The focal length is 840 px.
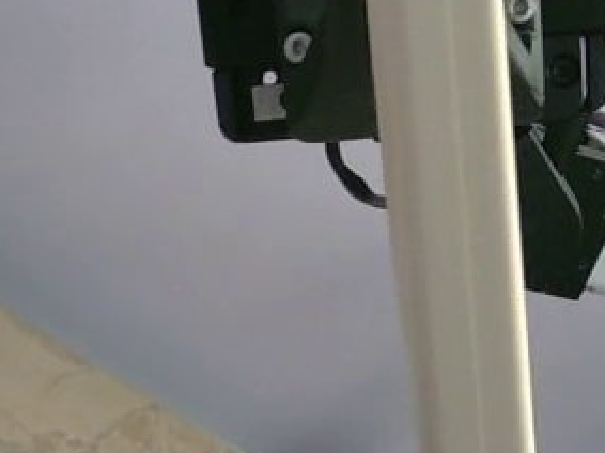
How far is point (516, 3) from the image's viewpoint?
18.9 cm

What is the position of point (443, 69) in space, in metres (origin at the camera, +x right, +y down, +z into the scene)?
(0.014, -0.015, 0.083)

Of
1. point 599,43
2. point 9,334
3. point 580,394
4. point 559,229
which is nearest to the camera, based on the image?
point 599,43

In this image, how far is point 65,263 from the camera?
2.515ft

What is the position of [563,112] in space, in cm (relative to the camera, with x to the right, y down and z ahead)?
(6.5, -2.8, 20.7)

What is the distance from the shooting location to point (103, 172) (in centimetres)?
74.4

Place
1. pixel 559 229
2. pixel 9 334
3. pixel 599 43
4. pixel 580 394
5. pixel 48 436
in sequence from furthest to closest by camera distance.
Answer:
pixel 580 394, pixel 9 334, pixel 48 436, pixel 559 229, pixel 599 43

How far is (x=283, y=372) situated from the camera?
778mm

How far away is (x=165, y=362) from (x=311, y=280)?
0.158 m

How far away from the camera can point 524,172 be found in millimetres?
288

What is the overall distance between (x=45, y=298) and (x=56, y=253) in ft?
0.146

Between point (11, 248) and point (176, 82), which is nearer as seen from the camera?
point (176, 82)

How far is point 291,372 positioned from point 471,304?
0.708 m

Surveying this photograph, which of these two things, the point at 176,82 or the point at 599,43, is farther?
the point at 176,82

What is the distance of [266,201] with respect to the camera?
2.419 feet

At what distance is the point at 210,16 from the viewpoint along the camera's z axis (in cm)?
21.7

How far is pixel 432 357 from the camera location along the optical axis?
0.083 m

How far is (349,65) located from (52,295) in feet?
2.135

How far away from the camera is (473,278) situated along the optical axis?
0.082 metres

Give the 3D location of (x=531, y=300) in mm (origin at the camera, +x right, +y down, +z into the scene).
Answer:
(208, 67, 745)

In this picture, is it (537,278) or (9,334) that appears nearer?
(537,278)

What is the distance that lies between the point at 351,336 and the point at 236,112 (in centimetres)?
56.1

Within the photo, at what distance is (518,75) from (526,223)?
0.421 feet
